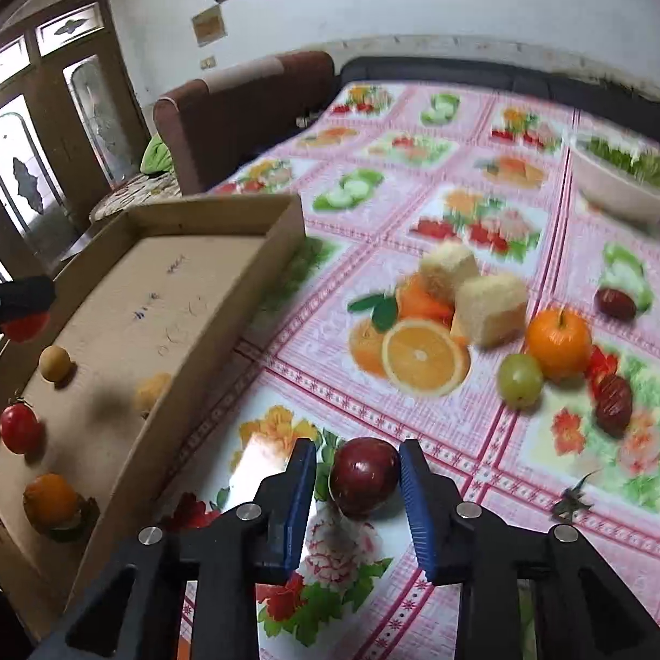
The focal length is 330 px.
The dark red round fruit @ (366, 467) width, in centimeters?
2.3 cm

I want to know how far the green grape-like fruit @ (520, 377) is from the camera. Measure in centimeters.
13.4 cm

